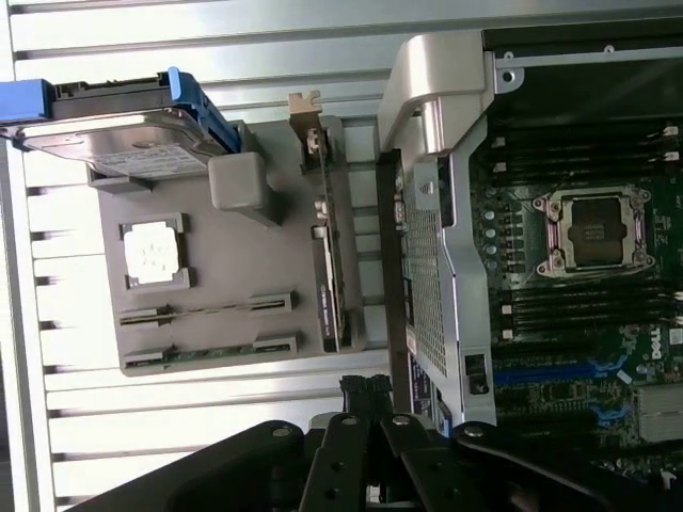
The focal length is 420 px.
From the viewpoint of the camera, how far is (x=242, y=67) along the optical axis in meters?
0.372

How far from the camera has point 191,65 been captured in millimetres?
371

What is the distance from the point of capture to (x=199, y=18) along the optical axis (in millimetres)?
370

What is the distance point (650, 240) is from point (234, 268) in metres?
0.359

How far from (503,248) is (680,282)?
15.7 centimetres

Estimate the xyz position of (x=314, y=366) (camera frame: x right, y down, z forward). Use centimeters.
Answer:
(-2.3, 9.4, 37.4)

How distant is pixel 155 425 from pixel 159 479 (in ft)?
1.113

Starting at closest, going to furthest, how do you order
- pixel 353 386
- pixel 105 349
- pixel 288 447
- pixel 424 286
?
pixel 288 447 → pixel 353 386 → pixel 424 286 → pixel 105 349

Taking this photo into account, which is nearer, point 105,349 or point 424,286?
point 424,286

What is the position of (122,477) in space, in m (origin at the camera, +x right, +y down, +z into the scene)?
(-0.197, 0.196, 0.376)

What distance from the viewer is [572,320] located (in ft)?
1.167

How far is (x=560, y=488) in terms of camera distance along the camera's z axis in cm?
8.2

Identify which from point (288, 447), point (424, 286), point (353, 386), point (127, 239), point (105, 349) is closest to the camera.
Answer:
point (288, 447)

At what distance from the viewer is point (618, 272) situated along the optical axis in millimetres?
355

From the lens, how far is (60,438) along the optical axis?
14.79 inches

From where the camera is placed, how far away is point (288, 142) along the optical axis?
36.4 cm

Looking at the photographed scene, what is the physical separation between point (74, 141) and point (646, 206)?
43.0cm

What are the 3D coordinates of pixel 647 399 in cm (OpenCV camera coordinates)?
(26.2, 11.8, 35.4)

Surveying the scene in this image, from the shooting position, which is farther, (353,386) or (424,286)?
(424,286)

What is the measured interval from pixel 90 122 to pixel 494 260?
0.303 m

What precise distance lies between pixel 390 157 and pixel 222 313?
192mm

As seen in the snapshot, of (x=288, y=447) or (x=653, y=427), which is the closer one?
(x=288, y=447)

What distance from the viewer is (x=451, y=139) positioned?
207 millimetres
